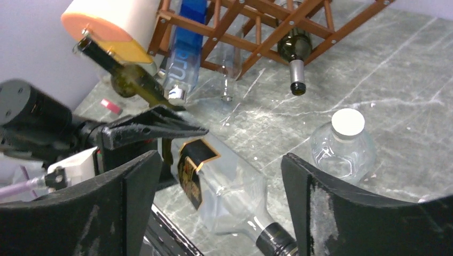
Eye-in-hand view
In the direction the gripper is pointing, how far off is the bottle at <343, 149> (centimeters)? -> roughly 8.3 centimeters
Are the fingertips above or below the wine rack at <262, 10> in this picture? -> below
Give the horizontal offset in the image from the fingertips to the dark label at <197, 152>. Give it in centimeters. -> left by 3.3 centimeters
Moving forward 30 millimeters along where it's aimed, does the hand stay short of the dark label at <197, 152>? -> yes
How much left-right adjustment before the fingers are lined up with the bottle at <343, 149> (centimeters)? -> right by 14.7 centimeters
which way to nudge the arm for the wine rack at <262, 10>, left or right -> right
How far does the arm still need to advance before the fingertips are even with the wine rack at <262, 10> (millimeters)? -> roughly 345 millimeters
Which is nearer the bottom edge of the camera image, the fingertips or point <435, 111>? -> the fingertips
